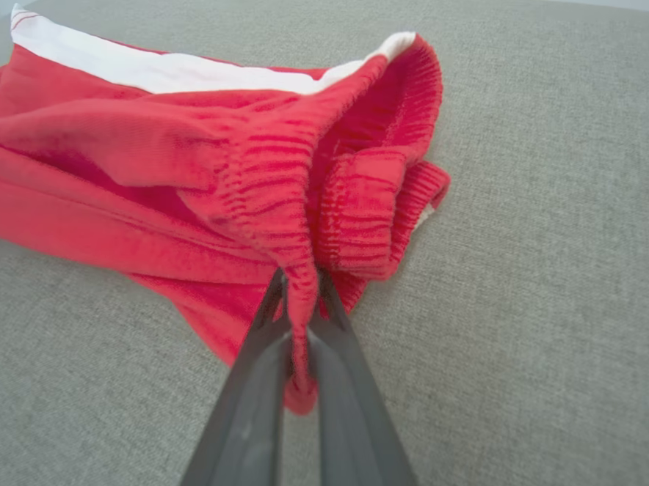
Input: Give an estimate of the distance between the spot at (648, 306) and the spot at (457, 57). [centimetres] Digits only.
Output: 14.9
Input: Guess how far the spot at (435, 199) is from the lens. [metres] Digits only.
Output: 0.139
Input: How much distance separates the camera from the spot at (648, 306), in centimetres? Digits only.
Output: 11.2
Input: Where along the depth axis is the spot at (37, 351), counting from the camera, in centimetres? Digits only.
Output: 13.2
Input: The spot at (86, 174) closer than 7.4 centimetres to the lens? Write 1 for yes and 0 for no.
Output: 0
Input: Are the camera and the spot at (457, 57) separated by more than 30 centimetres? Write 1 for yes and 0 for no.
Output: 0
